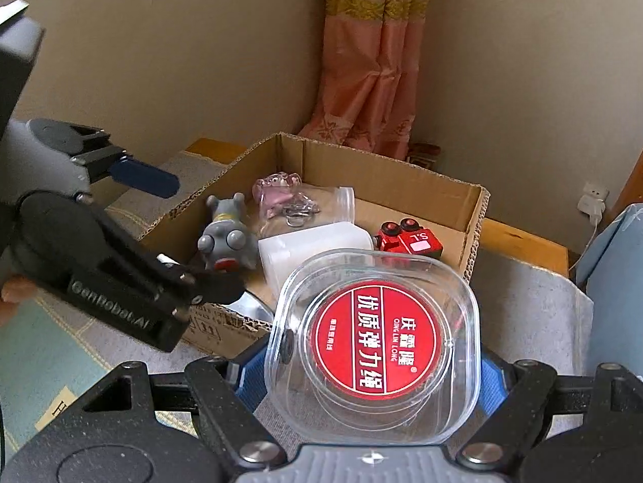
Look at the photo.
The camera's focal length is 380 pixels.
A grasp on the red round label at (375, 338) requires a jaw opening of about 0.038 m.
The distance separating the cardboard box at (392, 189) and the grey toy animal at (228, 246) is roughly 0.197 m.
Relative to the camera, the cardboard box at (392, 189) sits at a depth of 0.424 m.
